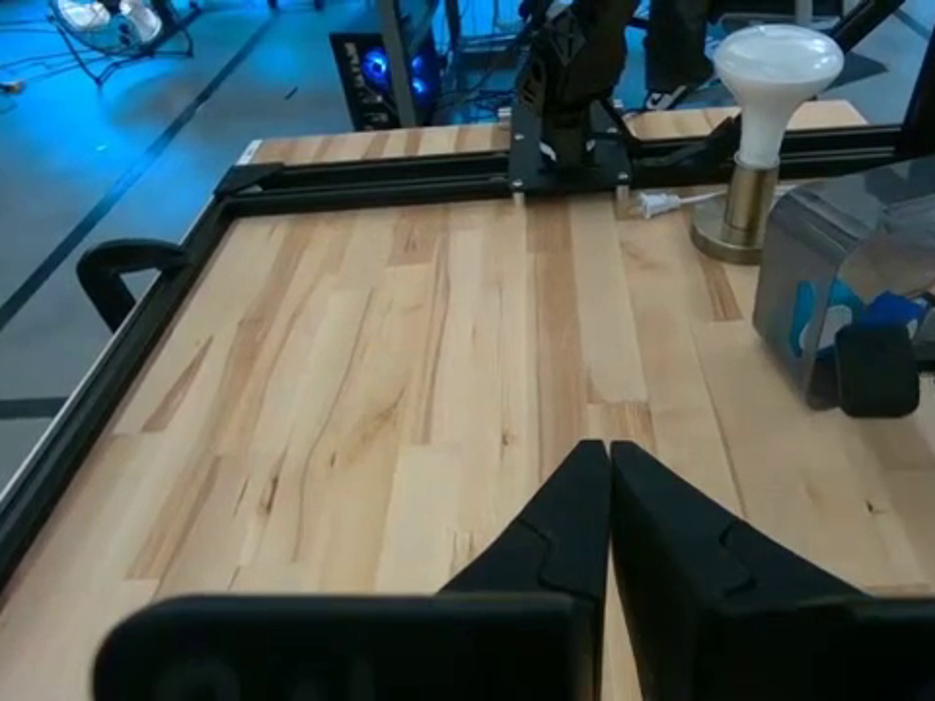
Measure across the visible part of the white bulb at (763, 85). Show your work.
Real span ≈ 7.3 cm
Edge pixels: (715, 52), (795, 108)
Apparent span = √((795 − 715)² + (108 − 52)²) = 98 px
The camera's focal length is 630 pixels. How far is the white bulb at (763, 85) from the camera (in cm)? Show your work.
Distance = focal length × real span / apparent span = 630 × 7.3 / 98 = 46.9 cm
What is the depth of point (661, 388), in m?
0.460
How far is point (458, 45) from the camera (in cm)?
279.6
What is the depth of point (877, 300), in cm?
40.9
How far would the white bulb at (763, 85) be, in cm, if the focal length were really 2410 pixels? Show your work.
Distance = focal length × real span / apparent span = 2410 × 7.3 / 98 = 179.5 cm
